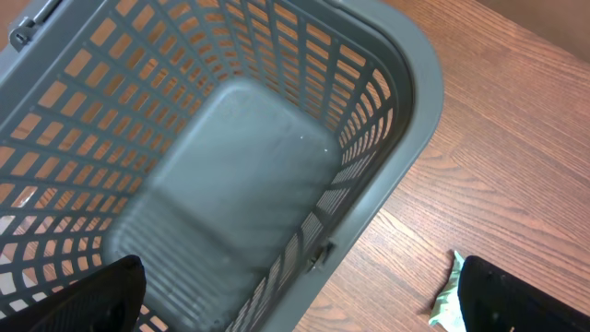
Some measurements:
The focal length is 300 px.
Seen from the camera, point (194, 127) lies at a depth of 47.1 cm.
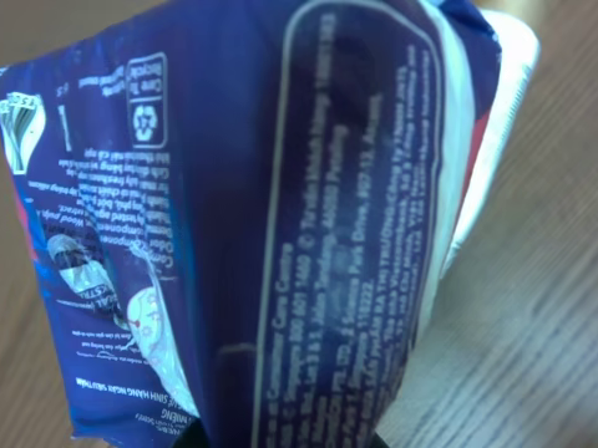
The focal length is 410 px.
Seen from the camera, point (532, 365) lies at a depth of 26.8 cm.
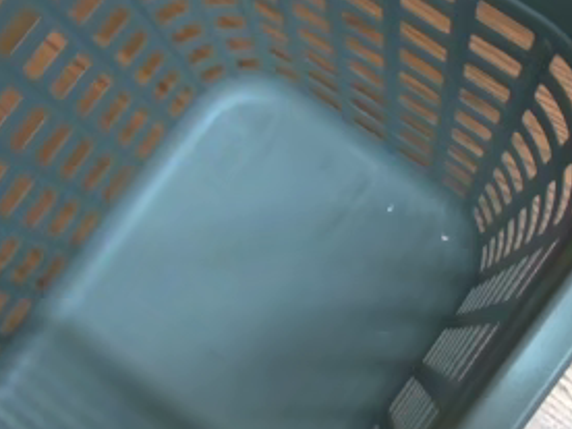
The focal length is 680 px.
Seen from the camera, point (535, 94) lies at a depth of 26.8 cm.
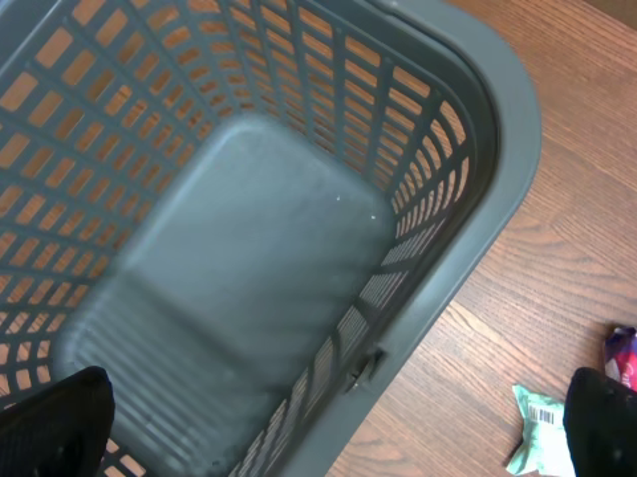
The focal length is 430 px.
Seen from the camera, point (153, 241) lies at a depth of 47.5 cm.
